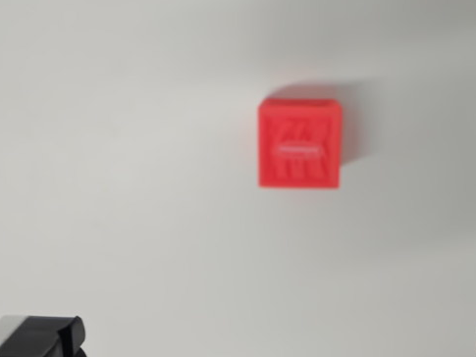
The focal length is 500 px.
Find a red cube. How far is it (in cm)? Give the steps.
Pixel: (299, 130)
Opposite edges: (259, 143), (340, 144)
Size in the image = sqrt((340 - 259)^2 + (144 - 143)^2) = 81 px
Actual size: about 5.2 cm
Depth = focal length * actual size / size in the image = 500 * 5.2 / 81 = 32.1 cm
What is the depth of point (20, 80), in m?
0.363
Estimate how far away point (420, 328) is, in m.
0.417
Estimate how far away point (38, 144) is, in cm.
37.6
